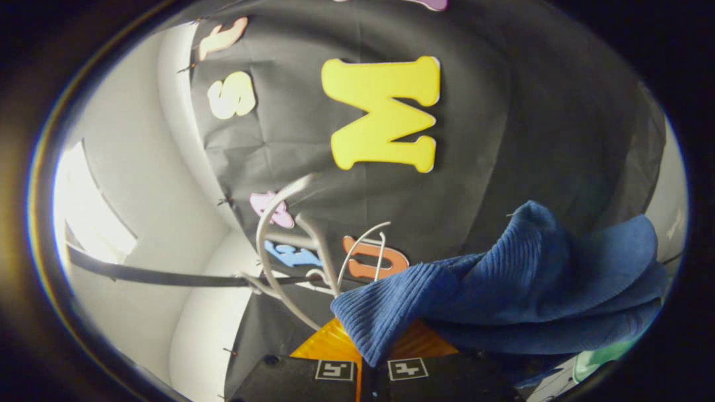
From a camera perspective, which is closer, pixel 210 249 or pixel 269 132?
pixel 269 132

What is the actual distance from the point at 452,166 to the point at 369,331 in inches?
20.79

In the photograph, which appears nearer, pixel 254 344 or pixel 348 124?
pixel 348 124

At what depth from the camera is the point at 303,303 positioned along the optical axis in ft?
3.63

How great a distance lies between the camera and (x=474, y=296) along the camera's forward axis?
10.2cm

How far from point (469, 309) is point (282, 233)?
939 millimetres

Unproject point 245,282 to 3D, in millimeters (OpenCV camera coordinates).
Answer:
(-162, 126, 250)

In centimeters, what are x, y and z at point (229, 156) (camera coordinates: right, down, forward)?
(-57.2, -23.5, 80.5)

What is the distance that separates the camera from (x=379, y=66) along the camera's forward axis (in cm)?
42.0

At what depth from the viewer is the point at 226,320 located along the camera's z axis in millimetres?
1390

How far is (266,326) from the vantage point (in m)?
1.20

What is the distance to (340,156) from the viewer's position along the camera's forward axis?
24.31 inches

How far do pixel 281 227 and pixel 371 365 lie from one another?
929 millimetres

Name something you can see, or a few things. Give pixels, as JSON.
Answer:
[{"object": "blue knit garment", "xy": [528, 283]}]

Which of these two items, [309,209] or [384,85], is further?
[309,209]

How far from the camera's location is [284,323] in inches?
48.95

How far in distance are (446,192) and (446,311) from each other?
51.4cm

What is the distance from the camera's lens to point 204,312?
1.39m
